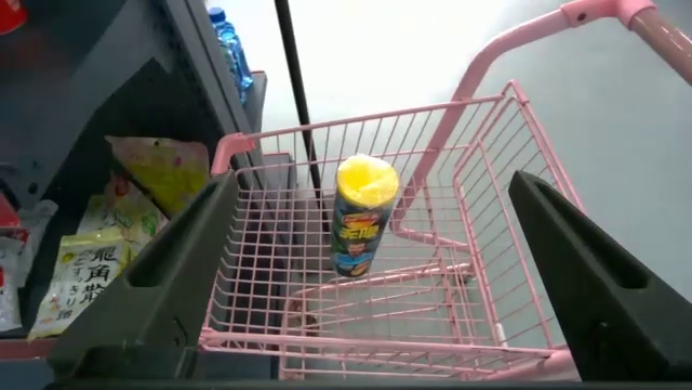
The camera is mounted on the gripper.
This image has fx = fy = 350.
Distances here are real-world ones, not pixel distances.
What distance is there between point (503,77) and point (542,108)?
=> Approximately 0.26 meters.
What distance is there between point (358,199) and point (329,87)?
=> Approximately 1.50 meters.
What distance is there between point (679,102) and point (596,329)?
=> Approximately 2.15 meters.
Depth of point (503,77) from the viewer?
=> Approximately 1.75 meters.
